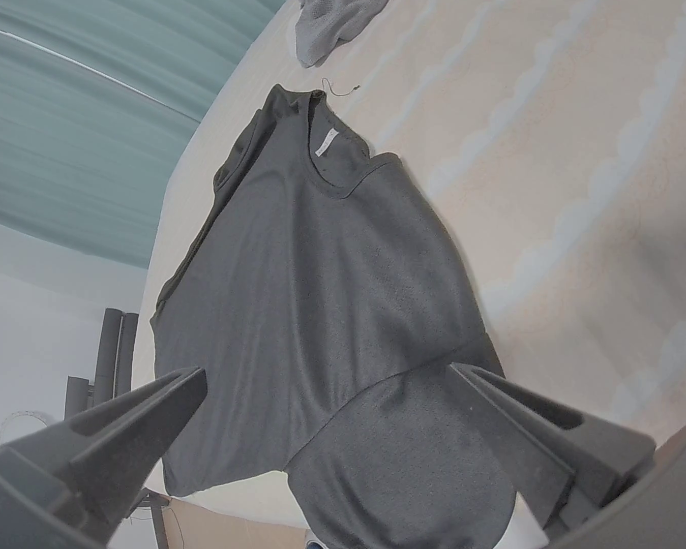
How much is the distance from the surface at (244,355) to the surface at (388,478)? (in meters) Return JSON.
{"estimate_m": 0.182}
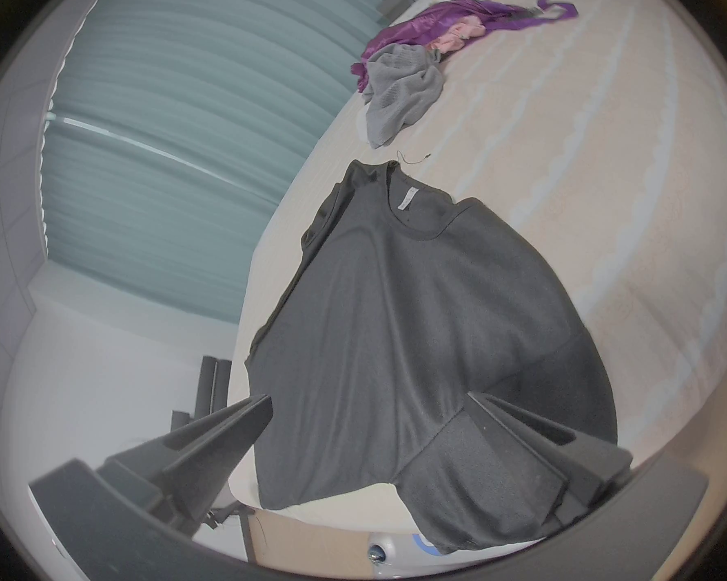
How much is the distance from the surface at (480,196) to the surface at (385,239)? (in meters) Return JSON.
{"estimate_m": 0.119}
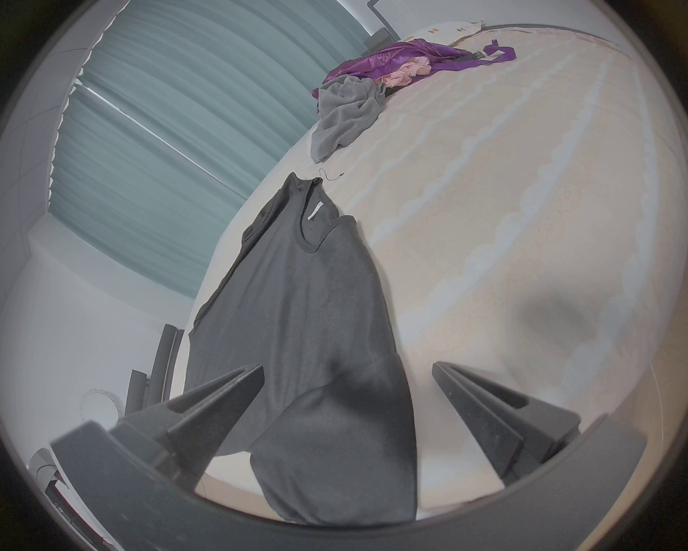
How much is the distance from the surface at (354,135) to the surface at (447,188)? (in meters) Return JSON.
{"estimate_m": 0.278}
